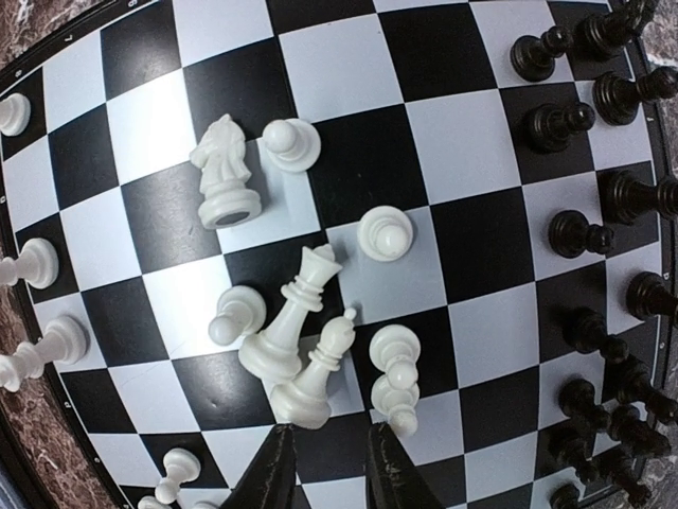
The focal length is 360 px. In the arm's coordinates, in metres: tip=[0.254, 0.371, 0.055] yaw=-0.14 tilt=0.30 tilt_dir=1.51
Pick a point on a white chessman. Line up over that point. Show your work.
White chessman: at (300, 403)
Going straight down, the gripper lands at: (331, 419)
Gap right in the image ≈ -0.009 m
Gap up in the image ≈ 0.009 m
Image right, in the arm's axes = (cos(yaw), sin(yaw)) = (cos(-0.14), sin(-0.14)) = (0.990, -0.140)
Image up, in the arm's axes = (-sin(yaw), cos(yaw)) = (0.140, 0.990)
Move = gap right × image right + gap up × image up = -0.009 × (0.990, -0.140) + 0.009 × (0.140, 0.990) = (-0.008, 0.010) m
Goal = tip + move = (0.254, 0.371) + (-0.008, 0.010) = (0.246, 0.381) m
Length of the move = √((-0.008)² + 0.010²) = 0.013 m
Lined up before moving (within 0.02 m)? 0.013 < 0.02, so yes
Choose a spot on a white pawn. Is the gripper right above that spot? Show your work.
White pawn: at (394, 345)
Going straight down, the gripper lands at: (331, 419)
Gap right in the image ≈ 0.019 m
Gap up in the image ≈ 0.024 m
Image right, in the arm's axes = (cos(yaw), sin(yaw)) = (cos(-0.14), sin(-0.14)) = (0.990, -0.140)
Image up, in the arm's axes = (-sin(yaw), cos(yaw)) = (0.140, 0.990)
Move = gap right × image right + gap up × image up = 0.019 × (0.990, -0.140) + 0.024 × (0.140, 0.990) = (0.022, 0.021) m
Goal = tip + move = (0.254, 0.371) + (0.022, 0.021) = (0.276, 0.392) m
Length of the move = √(0.022² + 0.021²) = 0.030 m
Lined up (within 0.02 m)? 0.030 ≥ 0.02, so no
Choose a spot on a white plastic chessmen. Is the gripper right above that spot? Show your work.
White plastic chessmen: at (231, 204)
Going straight down, the gripper lands at: (331, 419)
Gap right in the image ≈ -0.025 m
Gap up in the image ≈ 0.066 m
Image right, in the arm's axes = (cos(yaw), sin(yaw)) = (cos(-0.14), sin(-0.14)) = (0.990, -0.140)
Image up, in the arm's axes = (-sin(yaw), cos(yaw)) = (0.140, 0.990)
Move = gap right × image right + gap up × image up = -0.025 × (0.990, -0.140) + 0.066 × (0.140, 0.990) = (-0.016, 0.069) m
Goal = tip + move = (0.254, 0.371) + (-0.016, 0.069) = (0.238, 0.440) m
Length of the move = √((-0.016)² + 0.069²) = 0.071 m
Lined up (within 0.02 m)? 0.071 ≥ 0.02, so no
